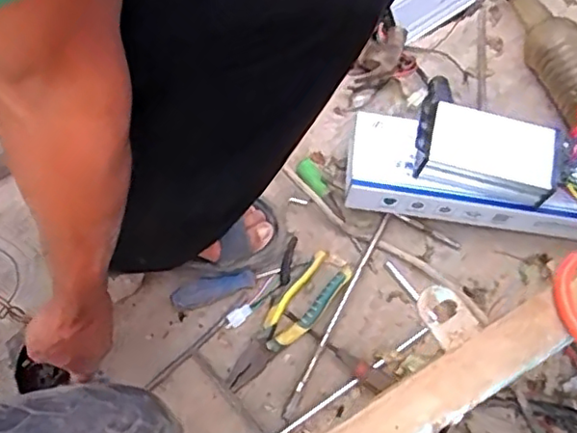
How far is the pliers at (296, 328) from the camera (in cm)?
74.4
